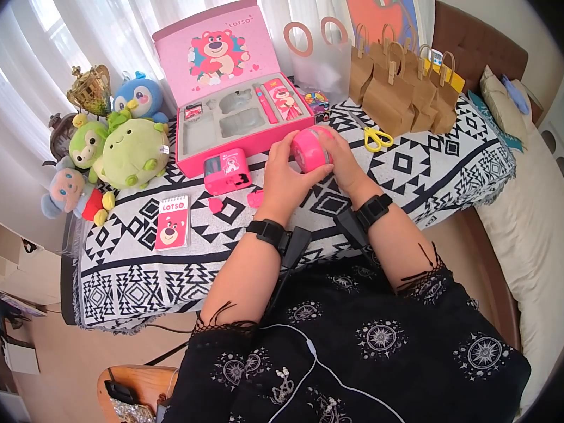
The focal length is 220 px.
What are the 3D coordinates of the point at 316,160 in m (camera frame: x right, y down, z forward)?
(0.060, -0.088, 0.366)

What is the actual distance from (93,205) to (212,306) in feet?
1.564

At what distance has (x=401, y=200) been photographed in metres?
0.395

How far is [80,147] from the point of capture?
37.0 centimetres

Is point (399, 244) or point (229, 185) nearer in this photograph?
point (399, 244)

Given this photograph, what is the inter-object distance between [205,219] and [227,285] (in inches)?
6.96

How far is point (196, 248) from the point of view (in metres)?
0.406

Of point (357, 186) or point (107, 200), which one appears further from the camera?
point (107, 200)

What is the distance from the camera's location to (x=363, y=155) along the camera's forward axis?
454 millimetres

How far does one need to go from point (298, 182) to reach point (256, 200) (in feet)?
0.362

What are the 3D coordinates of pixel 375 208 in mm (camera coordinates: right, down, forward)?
(154, -5, 331)

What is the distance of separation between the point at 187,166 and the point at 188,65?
316 millimetres

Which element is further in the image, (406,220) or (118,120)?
(118,120)

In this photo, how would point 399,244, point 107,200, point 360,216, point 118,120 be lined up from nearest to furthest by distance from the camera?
1. point 399,244
2. point 360,216
3. point 118,120
4. point 107,200

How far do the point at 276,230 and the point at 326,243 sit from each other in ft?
0.324

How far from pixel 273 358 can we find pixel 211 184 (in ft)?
1.080

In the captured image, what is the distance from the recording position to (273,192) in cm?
35.7

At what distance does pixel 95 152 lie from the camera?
0.405 m

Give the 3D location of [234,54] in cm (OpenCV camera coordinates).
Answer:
(-12.7, -43.8, 47.9)

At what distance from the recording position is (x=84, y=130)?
0.365 metres

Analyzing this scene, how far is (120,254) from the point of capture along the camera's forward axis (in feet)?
1.369

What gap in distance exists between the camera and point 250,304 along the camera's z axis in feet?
1.010

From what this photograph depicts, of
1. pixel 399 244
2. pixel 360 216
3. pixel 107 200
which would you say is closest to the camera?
pixel 399 244
